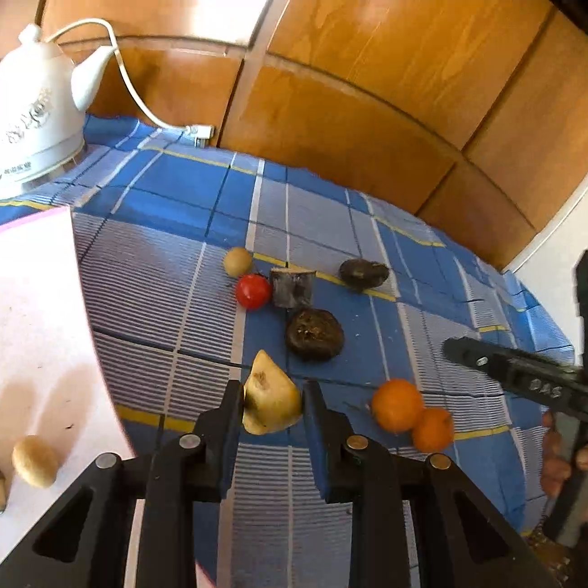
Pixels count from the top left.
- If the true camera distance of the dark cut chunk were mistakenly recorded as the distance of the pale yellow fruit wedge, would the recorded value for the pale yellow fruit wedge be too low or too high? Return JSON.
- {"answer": "too high"}
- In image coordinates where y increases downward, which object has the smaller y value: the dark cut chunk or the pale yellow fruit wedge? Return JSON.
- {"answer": "the dark cut chunk"}
